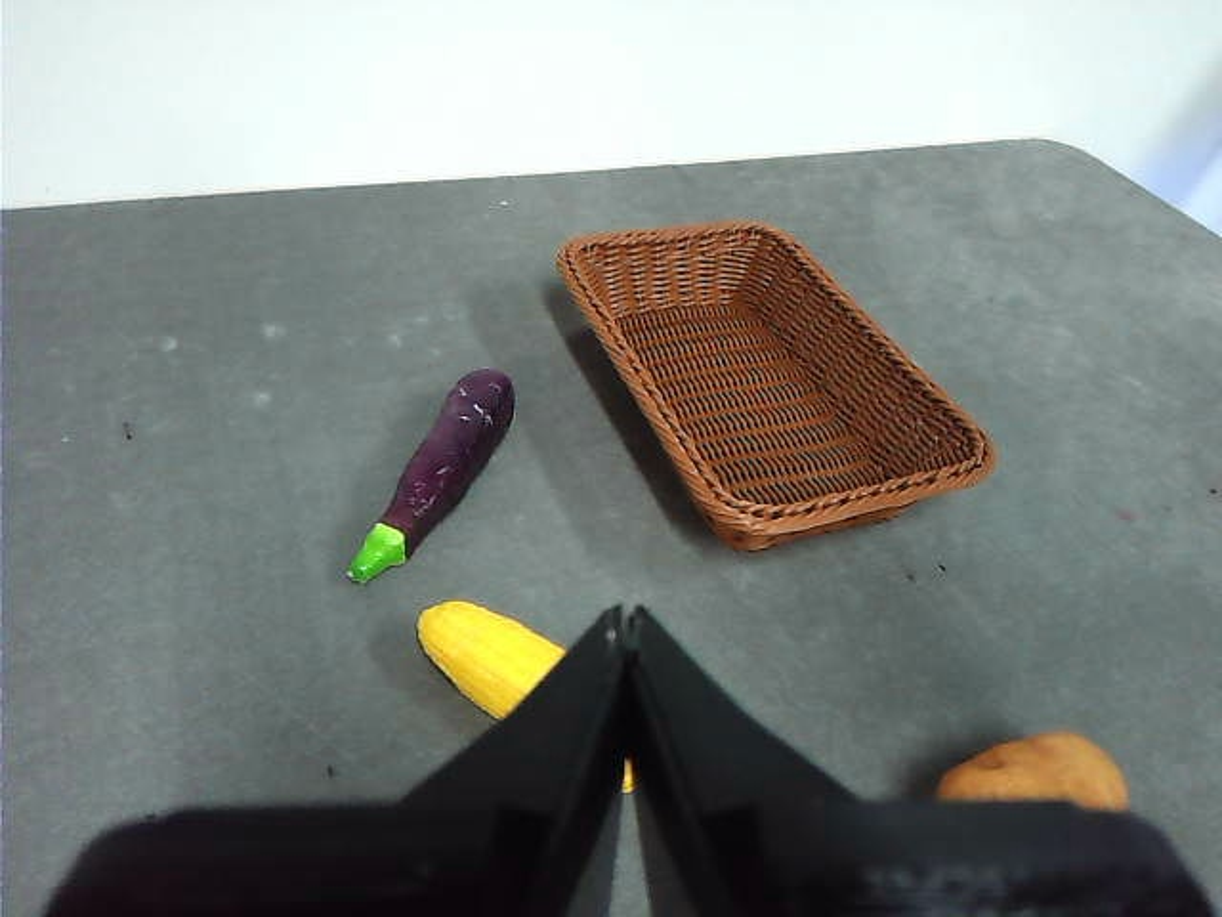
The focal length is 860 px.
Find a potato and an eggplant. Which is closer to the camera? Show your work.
Potato: pixel (1035, 772), depth ≈ 39.8 cm
Eggplant: pixel (436, 470), depth ≈ 48.5 cm
Depths: 39.8 < 48.5
Closer: potato
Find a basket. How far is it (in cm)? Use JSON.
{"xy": [774, 381], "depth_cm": 63.5}
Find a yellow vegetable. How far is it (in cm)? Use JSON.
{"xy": [497, 658], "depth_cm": 40.0}
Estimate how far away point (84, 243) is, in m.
0.646
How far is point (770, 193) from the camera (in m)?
0.867
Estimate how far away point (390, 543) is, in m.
0.458
